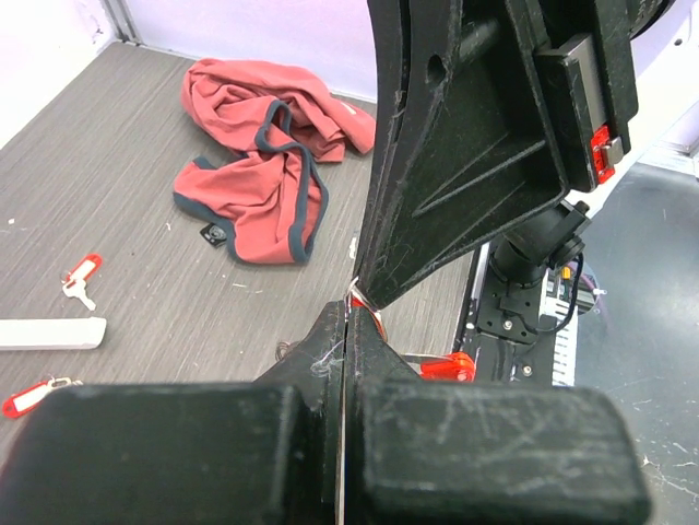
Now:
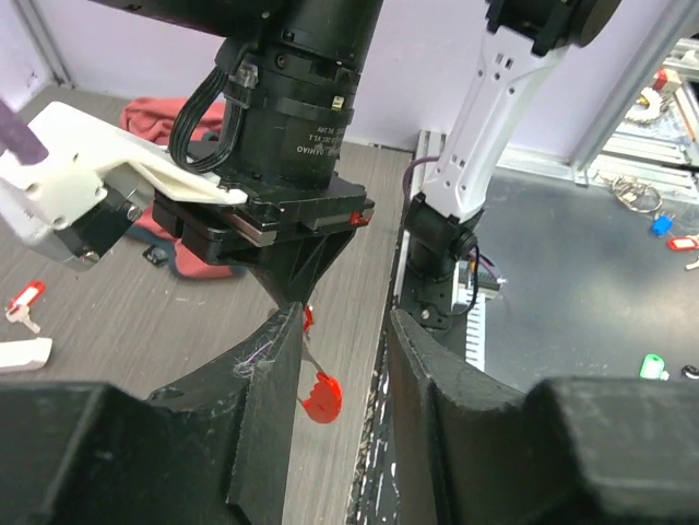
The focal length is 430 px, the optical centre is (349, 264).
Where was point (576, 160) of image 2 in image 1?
[697, 150]
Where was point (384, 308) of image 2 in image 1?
[460, 314]
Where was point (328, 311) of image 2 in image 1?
[396, 311]
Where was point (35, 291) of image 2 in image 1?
[92, 265]
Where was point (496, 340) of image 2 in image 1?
[589, 362]
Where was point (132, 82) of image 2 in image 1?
[197, 41]
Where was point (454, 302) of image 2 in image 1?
[542, 313]
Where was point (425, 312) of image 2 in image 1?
[508, 322]
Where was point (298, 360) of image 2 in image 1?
on the gripper
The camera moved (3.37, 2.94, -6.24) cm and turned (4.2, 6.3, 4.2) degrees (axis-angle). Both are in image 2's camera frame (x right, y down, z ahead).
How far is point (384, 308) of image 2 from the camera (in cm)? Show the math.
Match in image 1: (460, 314)
Lens distortion: small
With the camera's turn undone = (460, 314) rotated by (-4.2, -6.3, -4.2) degrees = (416, 338)
Disparity in x = 416 - 384 = 32 px
Pixels from centre = 416 - 349 = 67 px
Depth = (focal length * move right - pixels from centre * move ahead) / disparity = (430 * 3.37 - 67 * (-6.24)) / 32 = (1449.1 - (-418.08)) / 32 = 1867.18 / 32 = 58.3 cm
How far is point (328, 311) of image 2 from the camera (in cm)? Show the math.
Match in image 1: (396, 311)
Lens distortion: small
With the camera's turn undone = (396, 311) rotated by (-4.2, -6.3, -4.2) degrees = (353, 341)
Disparity in y = 341 - 311 = 30 px
Pixels from centre = 341 - 264 = 77 px
Depth = (focal length * move down - pixels from centre * move ahead) / disparity = (430 * 2.94 - 77 * (-6.24)) / 30 = (1264.2 - (-480.48)) / 30 = 1744.68 / 30 = 58.2 cm
